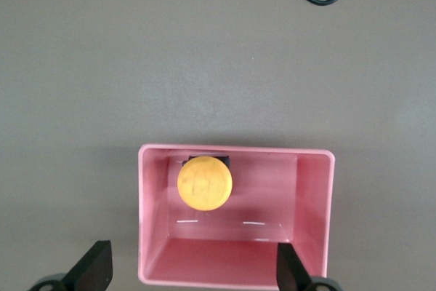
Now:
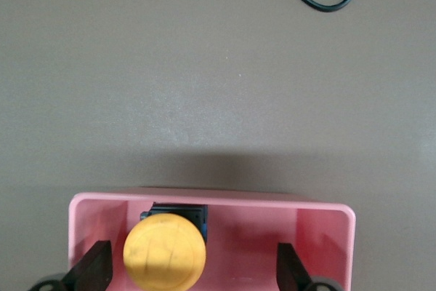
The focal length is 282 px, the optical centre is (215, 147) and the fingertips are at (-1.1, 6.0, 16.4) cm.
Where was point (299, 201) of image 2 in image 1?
[297, 148]
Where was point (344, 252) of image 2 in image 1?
[327, 184]
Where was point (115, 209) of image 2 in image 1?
[162, 160]
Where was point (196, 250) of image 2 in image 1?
[226, 179]
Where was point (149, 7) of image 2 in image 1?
[180, 5]
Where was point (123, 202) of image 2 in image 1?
[167, 156]
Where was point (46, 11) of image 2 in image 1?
[101, 10]
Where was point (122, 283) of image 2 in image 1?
[166, 217]
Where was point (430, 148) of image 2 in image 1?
[403, 113]
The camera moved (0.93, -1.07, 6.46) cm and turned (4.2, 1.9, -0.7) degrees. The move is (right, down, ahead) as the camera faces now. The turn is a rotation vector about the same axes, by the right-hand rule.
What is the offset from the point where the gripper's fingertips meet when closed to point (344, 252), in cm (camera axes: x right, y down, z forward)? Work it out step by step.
Same point in image 1: (327, 184)
Lens distortion: small
Corrected for the turn = (327, 184) rotated by (-4.2, -1.9, 0.7) degrees = (317, 206)
Shift in y = 206 - 252 = -46 px
Pixels from centre = 206 - 147 = 59 px
Depth = (focal length * move down - pixels from centre * move ahead) / shift = (282 * (-1.07) - 59 * 6.46) / (-46) = (-301.74 - 381.14) / (-46) = -682.88 / (-46) = 14.8 cm
Right of the camera = (x - centre x) * depth / focal length = (344 - 215) * 14.8 / 282 = 6.8 cm
Down from the camera = (y - centre y) * depth / focal length = (252 - 147) * 14.8 / 282 = 5.5 cm
Offset = (right, down, depth) - fingertips = (6.8, 5.5, 14.8) - (-1.1, 6.0, 16.4) = (7.9, -0.5, -1.6) cm
Between the fingers? no
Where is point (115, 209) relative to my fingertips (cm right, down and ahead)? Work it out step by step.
Same point in image 1: (162, 160)
Lens distortion: small
Corrected for the turn = (162, 160) rotated by (-4.2, -1.9, 0.7) degrees = (152, 180)
Shift in x = 152 - 115 = 37 px
Pixels from centre = 152 - 215 = -63 px
Depth = (focal length * move right - pixels from centre * move ahead) / shift = (282 * 0.93 - (-63) * 6.46) / 37 = (262.26 - (-406.98)) / 37 = 669.24 / 37 = 18.1 cm
Right of the camera = (x - centre x) * depth / focal length = (115 - 215) * 18.1 / 282 = -6.4 cm
Down from the camera = (y - centre y) * depth / focal length = (209 - 147) * 18.1 / 282 = 4.0 cm
Offset = (right, down, depth) - fingertips = (-6.4, 4.0, 18.1) - (-1.1, 6.0, 16.4) = (-5.3, -2.0, 1.7) cm
Between the fingers? no
